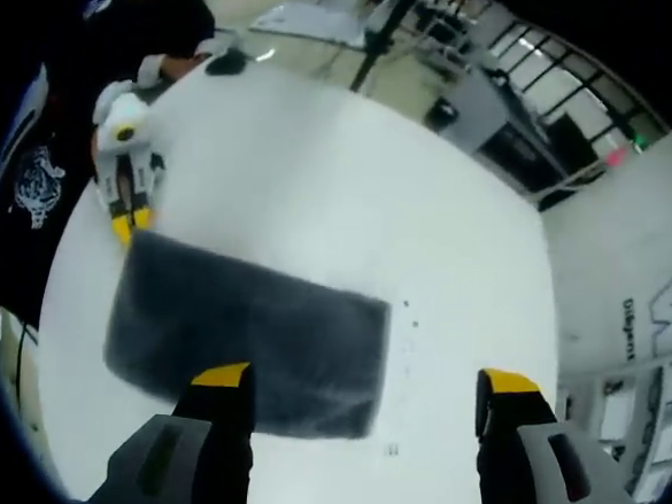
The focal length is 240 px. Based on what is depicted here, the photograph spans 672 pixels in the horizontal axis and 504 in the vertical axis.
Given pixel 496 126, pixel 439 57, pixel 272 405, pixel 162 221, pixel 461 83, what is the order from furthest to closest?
1. pixel 439 57
2. pixel 461 83
3. pixel 496 126
4. pixel 162 221
5. pixel 272 405

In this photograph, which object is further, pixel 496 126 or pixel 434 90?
pixel 434 90

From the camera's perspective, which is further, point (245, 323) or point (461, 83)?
point (461, 83)

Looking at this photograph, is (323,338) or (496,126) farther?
(496,126)

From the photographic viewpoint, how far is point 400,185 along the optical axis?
0.442 m

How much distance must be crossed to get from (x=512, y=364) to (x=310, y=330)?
449mm

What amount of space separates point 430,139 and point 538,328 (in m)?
0.586

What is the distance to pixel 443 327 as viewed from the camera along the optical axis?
35.9 centimetres

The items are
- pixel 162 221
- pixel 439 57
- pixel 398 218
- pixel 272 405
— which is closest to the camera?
pixel 272 405

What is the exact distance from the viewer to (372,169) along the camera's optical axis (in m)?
0.433

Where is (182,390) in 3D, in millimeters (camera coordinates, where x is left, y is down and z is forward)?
(179, 153, 202)

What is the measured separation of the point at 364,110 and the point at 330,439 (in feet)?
2.072

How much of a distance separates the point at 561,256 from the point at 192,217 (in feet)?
8.785

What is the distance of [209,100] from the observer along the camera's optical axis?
1.227ft

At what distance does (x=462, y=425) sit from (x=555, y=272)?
232.3cm

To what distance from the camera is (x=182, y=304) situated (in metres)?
0.236

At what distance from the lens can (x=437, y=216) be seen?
1.467 ft

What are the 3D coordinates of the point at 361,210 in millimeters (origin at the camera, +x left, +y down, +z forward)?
(-40, -67, 387)

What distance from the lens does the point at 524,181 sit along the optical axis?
179.5 cm

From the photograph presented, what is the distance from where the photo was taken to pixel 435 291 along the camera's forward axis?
0.380m

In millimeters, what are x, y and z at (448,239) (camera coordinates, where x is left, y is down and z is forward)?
(-216, -26, 436)

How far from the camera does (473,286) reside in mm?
415

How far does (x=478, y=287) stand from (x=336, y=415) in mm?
356
